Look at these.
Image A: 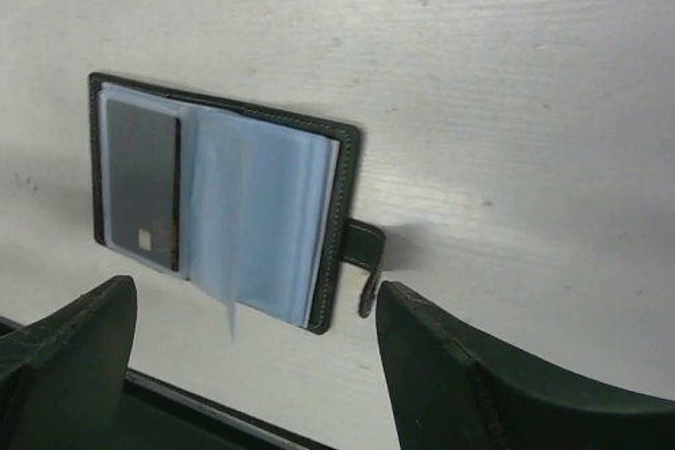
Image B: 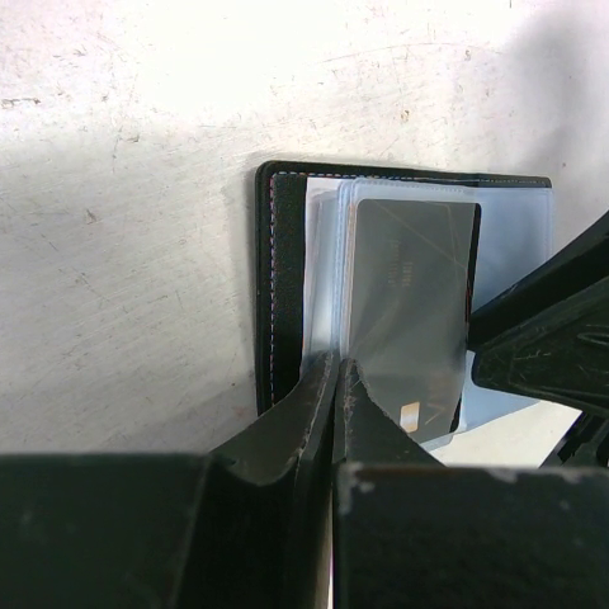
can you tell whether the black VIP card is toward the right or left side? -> Right.
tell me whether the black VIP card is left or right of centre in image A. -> Left.
